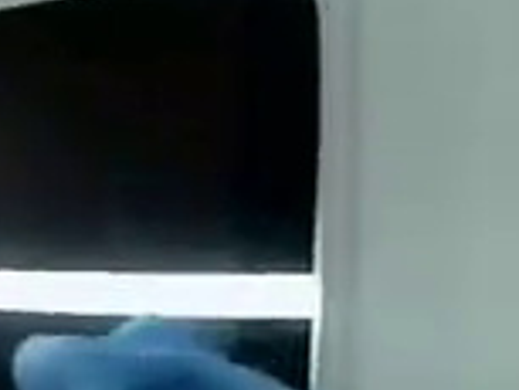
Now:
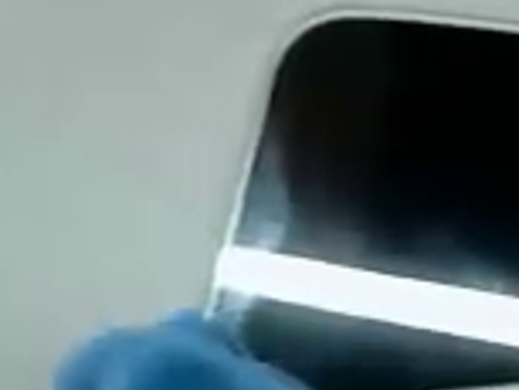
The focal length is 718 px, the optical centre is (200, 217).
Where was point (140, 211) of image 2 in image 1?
out of view
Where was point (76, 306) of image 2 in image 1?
out of view
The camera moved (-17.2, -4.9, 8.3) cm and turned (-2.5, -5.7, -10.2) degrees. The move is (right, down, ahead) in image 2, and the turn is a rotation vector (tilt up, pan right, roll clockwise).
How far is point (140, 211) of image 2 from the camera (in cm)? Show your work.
In image 1: out of view, so can't triangulate
Estimated depth ≈ 17.1 cm
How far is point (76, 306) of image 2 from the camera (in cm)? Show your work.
In image 1: out of view, so can't triangulate
Estimated depth ≈ 17.0 cm
